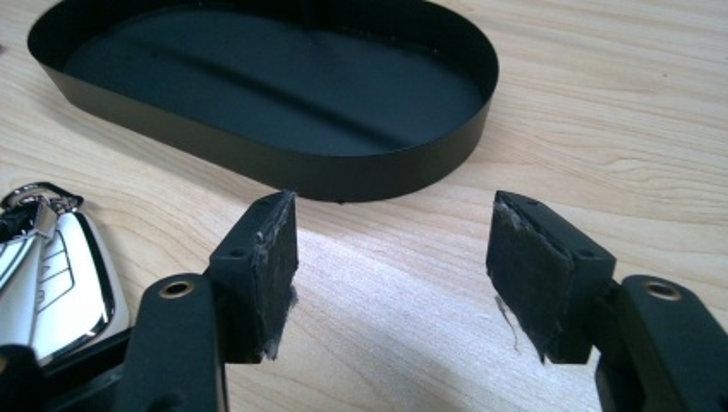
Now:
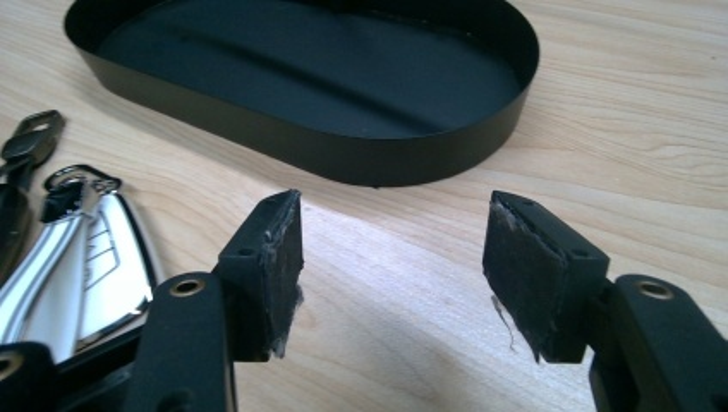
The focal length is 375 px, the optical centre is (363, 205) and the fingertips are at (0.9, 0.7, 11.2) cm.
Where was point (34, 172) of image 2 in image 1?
out of view
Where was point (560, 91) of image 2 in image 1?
[522, 107]
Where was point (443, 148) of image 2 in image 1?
[409, 163]
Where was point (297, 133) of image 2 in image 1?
[261, 150]
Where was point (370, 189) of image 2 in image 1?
[334, 205]
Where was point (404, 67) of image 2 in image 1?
[372, 83]
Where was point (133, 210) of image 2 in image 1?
[93, 228]
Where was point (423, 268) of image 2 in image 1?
[384, 283]
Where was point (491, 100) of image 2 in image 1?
[455, 115]
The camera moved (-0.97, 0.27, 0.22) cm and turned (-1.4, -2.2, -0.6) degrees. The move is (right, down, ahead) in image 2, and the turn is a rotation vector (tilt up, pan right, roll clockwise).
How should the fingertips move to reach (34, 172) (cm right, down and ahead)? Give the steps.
Same point in image 1: out of view, so can't triangulate
Depth: about 19.1 cm
Right of the camera: about -17.0 cm
Down from the camera: about -1.7 cm
From the fingertips = (right, down, depth) - fingertips = (-17.0, -1.7, 19.1) - (0.9, 0.7, 11.2) = (-17.9, -2.4, 7.9) cm
Would the fingertips close on that exact spot? no
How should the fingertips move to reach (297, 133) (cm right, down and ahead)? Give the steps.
Same point in image 1: (261, 150)
Lens distortion: small
Corrected for the turn = (261, 150) rotated by (1.4, 2.2, 0.6) degrees = (277, 140)
Shift in x = 277 - 297 = -20 px
Pixels from centre = 277 - 363 = -86 px
Depth = (focal length * move right - pixels from centre * move ahead) / shift = (375 * (-0.97) - (-86) * 0.22) / (-20) = (-363.75 - (-18.92)) / (-20) = -344.83 / (-20) = 17.2 cm
Right of the camera = (x - centre x) * depth / focal length = (297 - 363) * 17.2 / 375 = -3.0 cm
Down from the camera = (y - centre y) * depth / focal length = (133 - 205) * 17.2 / 375 = -3.3 cm
From the fingertips = (right, down, depth) - fingertips = (-3.0, -3.3, 17.2) - (0.9, 0.7, 11.2) = (-3.9, -4.0, 6.0) cm
Would the fingertips close on that exact spot? no
